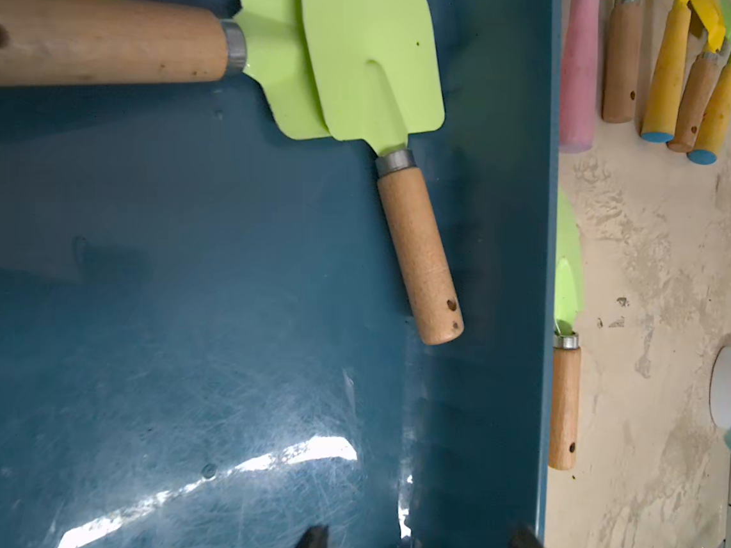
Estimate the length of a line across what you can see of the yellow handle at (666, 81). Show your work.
Physical size ≈ 12.0 cm
Opposite edges: (655, 141), (682, 1)
Size in the image = √((682 − 655)² + (141 − 1)²) = 143 px
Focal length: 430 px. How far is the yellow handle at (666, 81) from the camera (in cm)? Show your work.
Depth = focal length × physical size ÷ size in the image = 430 × 12.0 ÷ 143 = 36.1 cm
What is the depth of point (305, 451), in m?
0.20
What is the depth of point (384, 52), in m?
0.20
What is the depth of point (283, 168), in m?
0.18
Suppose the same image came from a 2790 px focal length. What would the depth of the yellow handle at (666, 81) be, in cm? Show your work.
Depth = focal length × physical size ÷ size in the image = 2790 × 12.0 ÷ 143 = 234.1 cm
